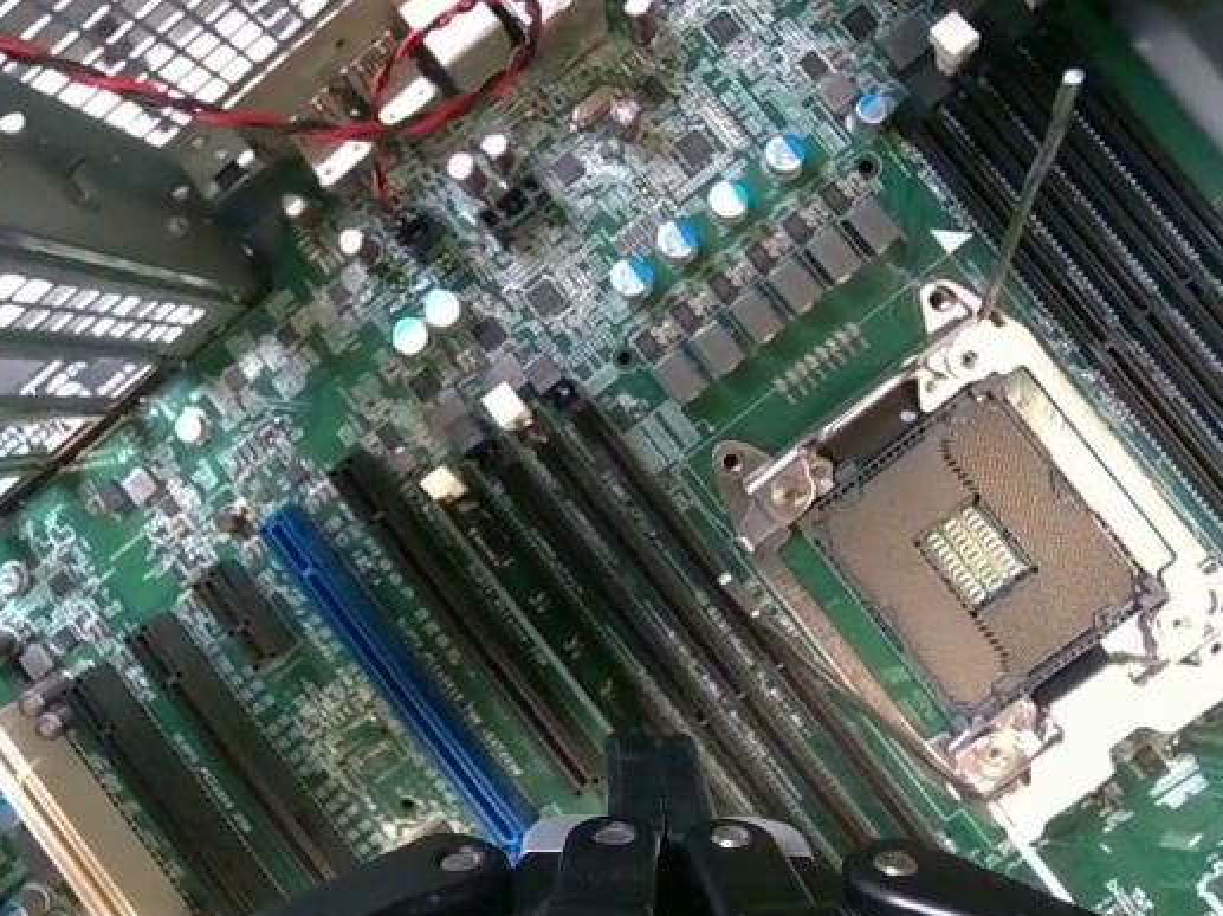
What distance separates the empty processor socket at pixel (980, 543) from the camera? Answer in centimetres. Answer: 20.1
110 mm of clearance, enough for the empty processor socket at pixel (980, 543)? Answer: Yes.
